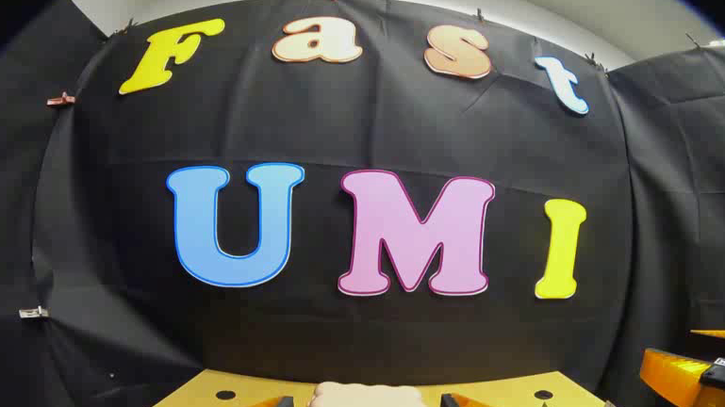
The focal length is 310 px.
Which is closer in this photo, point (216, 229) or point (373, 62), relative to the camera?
point (216, 229)

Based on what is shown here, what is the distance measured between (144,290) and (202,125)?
0.533 meters

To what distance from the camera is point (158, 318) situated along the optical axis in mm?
648

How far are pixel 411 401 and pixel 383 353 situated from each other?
0.260m

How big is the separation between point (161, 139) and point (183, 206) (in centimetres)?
25.8

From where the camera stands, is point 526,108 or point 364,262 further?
point 526,108

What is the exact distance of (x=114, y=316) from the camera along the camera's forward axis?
594mm

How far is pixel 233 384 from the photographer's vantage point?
0.630 metres

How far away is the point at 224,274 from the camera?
0.640 meters

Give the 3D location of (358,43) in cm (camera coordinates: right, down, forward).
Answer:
(-1.3, -57.1, 82.1)

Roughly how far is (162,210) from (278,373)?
590 millimetres

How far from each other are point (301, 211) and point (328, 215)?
6.4cm

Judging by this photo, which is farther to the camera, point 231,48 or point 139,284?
point 231,48

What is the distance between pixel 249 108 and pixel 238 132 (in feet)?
0.273

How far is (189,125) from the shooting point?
0.723 m

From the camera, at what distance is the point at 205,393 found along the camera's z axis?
21.95 inches

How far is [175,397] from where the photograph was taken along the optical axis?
507mm

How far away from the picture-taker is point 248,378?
680 mm

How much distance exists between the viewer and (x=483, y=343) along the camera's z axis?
2.144 ft

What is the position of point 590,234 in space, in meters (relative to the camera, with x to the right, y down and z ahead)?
(0.660, 0.063, 0.693)

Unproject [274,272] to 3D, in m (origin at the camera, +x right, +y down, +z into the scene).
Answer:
(-0.200, 0.172, 0.645)
